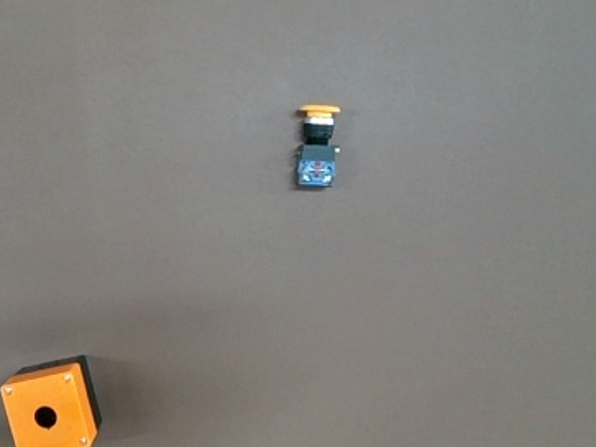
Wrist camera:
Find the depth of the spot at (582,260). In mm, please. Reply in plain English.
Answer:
It's about 686 millimeters away.
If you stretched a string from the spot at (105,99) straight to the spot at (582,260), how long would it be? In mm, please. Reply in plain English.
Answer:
Around 508 millimeters.
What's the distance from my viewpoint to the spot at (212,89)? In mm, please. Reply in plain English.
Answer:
I'd say 631 millimeters.
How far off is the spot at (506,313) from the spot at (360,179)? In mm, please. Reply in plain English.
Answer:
About 205 millimeters, straight-line.
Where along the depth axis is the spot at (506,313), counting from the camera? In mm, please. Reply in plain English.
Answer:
That's 680 millimeters.
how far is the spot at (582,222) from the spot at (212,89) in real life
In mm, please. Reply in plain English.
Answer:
Looks like 396 millimeters.
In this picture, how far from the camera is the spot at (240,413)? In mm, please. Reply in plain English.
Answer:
Maybe 655 millimeters.
